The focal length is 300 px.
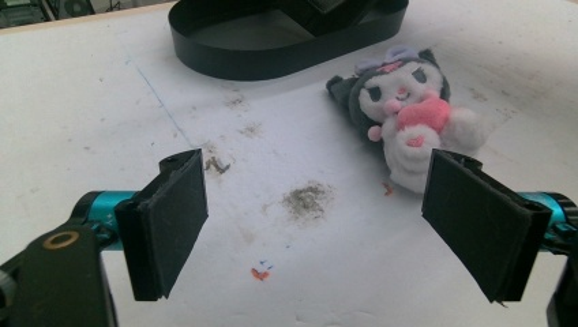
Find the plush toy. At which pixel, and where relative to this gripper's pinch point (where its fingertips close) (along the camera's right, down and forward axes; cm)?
[409, 116], offset (5.9, -3.4, 5.4)

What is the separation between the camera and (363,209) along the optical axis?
0.598 ft

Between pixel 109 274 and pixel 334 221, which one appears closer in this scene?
pixel 109 274

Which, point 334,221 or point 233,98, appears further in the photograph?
point 233,98

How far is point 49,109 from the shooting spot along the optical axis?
23.0 cm

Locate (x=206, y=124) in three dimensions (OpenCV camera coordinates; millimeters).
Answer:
(-63, -30, 227)

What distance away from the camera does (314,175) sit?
0.20 meters

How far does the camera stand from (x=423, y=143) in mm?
155

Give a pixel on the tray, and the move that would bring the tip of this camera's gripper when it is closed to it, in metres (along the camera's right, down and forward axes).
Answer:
(225, 52), offset (-0.063, -0.102, 0.137)

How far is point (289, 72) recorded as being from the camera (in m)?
0.28

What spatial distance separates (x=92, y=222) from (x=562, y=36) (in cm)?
54.4

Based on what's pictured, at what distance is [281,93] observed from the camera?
261 mm

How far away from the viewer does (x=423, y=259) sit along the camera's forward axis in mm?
162

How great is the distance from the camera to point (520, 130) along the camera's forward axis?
245 mm

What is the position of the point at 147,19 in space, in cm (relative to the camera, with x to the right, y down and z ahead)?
(-16.9, -17.2, 35.1)

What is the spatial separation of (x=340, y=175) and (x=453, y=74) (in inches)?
7.69

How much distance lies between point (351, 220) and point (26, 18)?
56.99 inches

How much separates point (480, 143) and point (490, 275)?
0.10 m

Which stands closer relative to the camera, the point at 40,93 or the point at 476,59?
the point at 40,93
